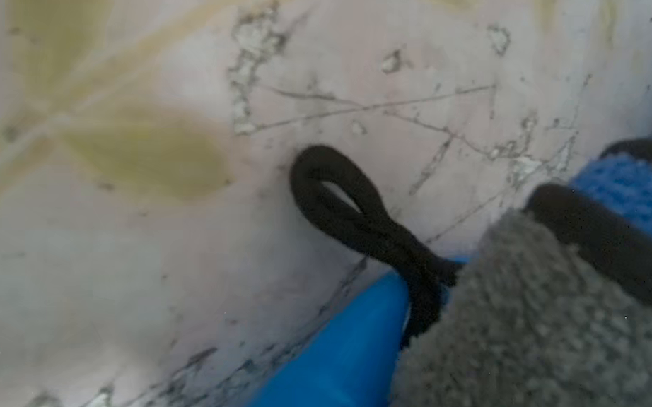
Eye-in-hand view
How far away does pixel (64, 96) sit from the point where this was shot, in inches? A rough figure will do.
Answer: about 3in
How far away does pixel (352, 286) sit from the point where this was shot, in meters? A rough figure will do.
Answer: about 0.13m
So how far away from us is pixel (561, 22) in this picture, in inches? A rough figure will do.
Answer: about 6in
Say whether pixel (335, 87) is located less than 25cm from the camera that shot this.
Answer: yes
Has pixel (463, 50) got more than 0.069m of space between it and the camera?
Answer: yes
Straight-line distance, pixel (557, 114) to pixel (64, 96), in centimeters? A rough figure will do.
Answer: about 15cm
